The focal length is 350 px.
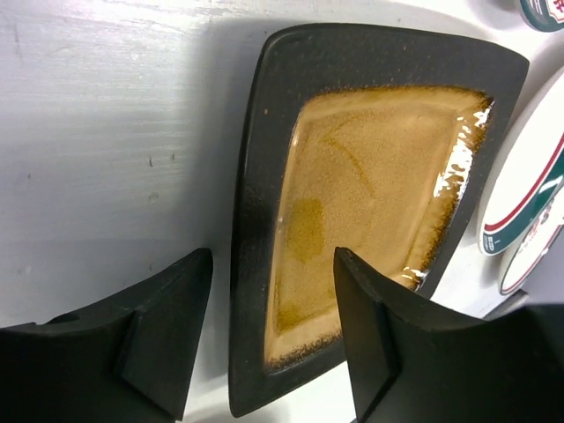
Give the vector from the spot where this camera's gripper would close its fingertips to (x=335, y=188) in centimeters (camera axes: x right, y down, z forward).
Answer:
(3.1, -3.0, 1.8)

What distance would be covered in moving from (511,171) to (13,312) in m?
0.352

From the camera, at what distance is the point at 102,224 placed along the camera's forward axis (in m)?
0.114

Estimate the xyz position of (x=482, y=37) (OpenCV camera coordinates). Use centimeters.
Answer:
(11.1, -10.0, 19.0)

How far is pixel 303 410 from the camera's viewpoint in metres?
0.281

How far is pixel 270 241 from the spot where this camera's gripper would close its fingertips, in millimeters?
14

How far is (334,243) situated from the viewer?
189 mm

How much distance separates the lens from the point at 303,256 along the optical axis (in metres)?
0.177

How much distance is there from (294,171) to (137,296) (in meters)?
0.079

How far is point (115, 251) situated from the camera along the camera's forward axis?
0.121 meters

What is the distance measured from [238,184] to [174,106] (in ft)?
0.106

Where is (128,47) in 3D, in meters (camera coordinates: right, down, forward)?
(-0.044, -0.047, 0.095)

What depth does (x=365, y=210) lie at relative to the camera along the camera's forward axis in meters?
0.192

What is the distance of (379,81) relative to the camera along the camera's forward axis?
0.130 metres

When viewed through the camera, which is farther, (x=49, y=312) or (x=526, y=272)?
(x=526, y=272)

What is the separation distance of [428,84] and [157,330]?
144mm

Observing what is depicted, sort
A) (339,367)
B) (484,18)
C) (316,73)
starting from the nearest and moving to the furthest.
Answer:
(316,73)
(484,18)
(339,367)

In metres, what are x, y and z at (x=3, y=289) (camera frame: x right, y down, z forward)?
(-0.086, 0.023, 0.105)

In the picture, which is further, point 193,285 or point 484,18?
point 484,18

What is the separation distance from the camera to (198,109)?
11.5 cm

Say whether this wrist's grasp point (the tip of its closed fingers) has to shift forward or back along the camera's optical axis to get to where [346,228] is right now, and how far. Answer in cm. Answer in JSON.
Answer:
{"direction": "forward", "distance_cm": 4.0}

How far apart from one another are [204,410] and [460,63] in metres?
0.225

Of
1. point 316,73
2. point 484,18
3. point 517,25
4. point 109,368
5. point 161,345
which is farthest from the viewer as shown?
point 517,25

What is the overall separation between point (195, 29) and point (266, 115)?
0.033m

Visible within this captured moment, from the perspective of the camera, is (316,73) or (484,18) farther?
(484,18)

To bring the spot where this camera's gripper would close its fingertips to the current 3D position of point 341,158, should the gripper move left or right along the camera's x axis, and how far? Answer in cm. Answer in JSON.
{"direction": "right", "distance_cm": 3.2}

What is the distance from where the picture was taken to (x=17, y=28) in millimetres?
81
